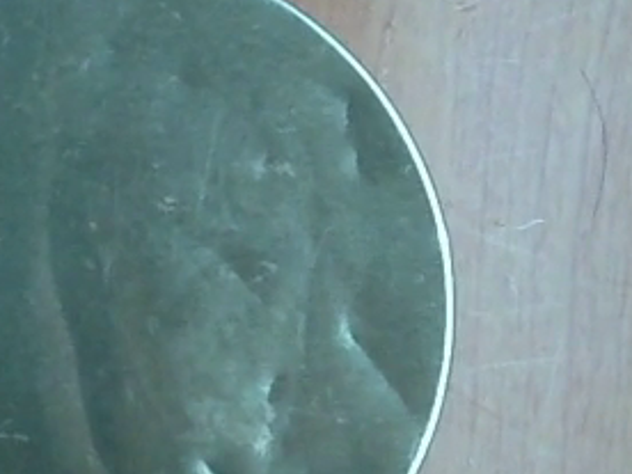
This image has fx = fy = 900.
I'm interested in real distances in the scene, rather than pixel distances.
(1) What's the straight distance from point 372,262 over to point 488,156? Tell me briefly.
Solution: That's roughly 7.9 cm.
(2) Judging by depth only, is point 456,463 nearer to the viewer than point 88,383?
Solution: no
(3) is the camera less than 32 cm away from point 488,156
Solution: yes
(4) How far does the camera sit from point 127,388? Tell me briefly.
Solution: Close to 9.6 cm.
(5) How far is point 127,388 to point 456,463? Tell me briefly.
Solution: About 9.5 cm.
